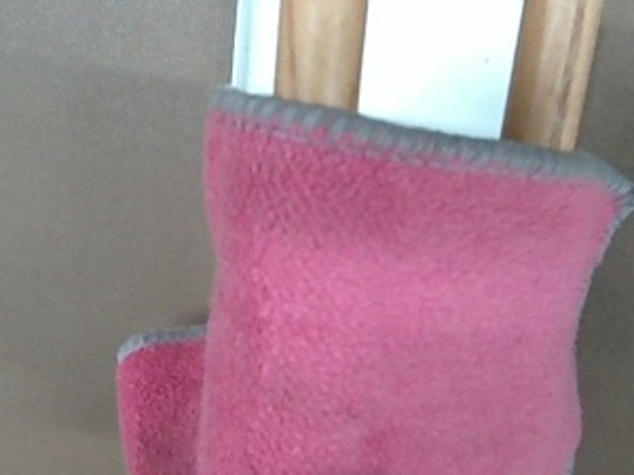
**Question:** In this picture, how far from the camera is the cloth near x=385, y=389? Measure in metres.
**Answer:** Around 0.146 metres.

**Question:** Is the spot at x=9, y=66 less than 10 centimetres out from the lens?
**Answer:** No.

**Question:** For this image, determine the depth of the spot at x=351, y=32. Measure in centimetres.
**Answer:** Around 13.7 centimetres.

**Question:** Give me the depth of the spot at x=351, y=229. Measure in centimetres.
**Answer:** Around 13.7 centimetres.

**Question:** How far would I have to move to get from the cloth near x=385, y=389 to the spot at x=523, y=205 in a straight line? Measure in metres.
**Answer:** Around 0.041 metres.

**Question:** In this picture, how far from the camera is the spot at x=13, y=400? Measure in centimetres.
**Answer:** Around 29.5 centimetres.

